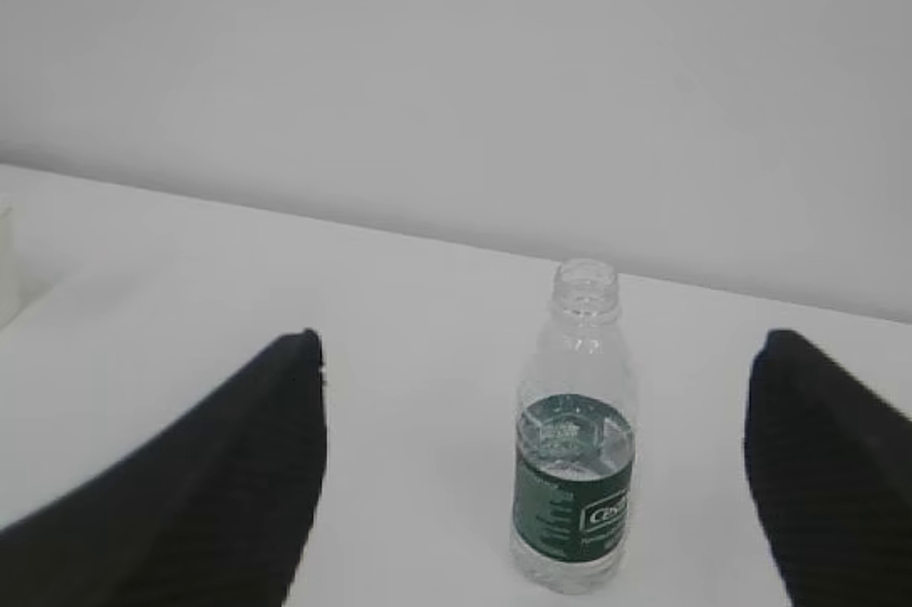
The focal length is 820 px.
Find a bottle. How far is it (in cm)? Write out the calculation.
Position in the image: (579, 386)
Edge pixels: (516, 424), (633, 429)
Span in pixels = sqrt((633 - 516)**2 + (429 - 424)**2) = 117 px
True span ~ 5.5 cm
Distance from the camera = focal length * true span / span in pixels = 820 * 5.5 / 117 = 38.5 cm
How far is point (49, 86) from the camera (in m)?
0.778
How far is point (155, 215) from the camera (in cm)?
73.7
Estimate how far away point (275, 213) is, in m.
0.749
